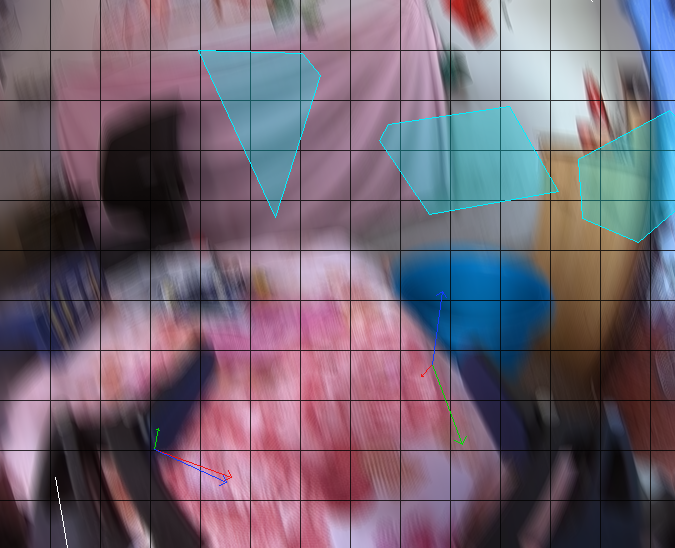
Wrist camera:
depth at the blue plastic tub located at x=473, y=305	20.4 in
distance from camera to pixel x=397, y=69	41.2 in
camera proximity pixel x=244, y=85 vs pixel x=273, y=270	pixel x=273, y=270
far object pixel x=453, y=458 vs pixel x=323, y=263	pixel x=323, y=263
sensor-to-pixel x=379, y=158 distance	46.9 in
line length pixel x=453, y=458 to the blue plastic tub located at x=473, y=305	17.7 in
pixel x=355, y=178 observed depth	47.4 in
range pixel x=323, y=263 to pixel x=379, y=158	36.9 in
